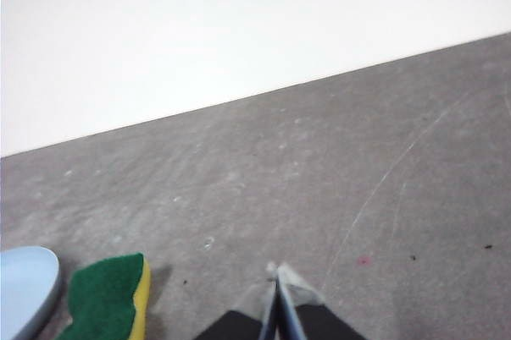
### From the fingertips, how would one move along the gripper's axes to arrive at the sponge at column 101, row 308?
It needs 135 mm to the left, 110 mm down and 129 mm forward.

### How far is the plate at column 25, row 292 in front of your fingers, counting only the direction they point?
It's 215 mm.

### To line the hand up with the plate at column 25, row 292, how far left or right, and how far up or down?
255 mm to the left and 154 mm down in the gripper's own frame.

